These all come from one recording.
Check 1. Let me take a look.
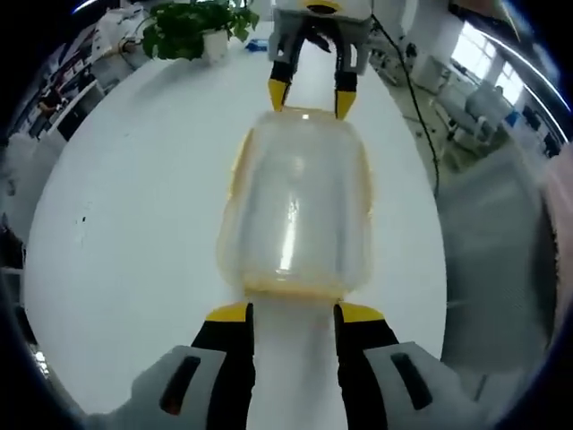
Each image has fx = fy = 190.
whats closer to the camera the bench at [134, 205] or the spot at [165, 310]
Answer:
The spot at [165, 310].
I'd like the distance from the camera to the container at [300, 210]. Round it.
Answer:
About 20 centimeters.
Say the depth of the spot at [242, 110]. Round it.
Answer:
About 29 centimeters.
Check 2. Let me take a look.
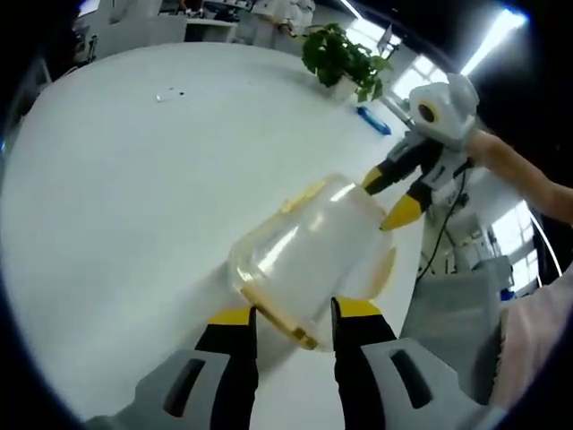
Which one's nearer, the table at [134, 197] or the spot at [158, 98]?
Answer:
The table at [134, 197].
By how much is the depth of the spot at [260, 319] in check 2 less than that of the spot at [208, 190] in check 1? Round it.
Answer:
5 centimeters.
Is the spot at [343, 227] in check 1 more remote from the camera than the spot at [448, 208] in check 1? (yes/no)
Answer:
No.
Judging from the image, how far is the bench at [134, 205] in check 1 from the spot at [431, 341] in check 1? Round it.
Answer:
About 44 centimeters.
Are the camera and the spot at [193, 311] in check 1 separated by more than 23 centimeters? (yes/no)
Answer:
No.
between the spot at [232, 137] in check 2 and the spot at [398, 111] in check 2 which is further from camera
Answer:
The spot at [398, 111] in check 2.
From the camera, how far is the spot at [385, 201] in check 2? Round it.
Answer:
About 39 centimeters.
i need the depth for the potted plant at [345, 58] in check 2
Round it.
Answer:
About 46 centimeters.
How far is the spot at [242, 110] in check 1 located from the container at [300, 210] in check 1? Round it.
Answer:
About 22 centimeters.
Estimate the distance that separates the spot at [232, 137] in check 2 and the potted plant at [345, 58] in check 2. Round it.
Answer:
About 52 centimeters.
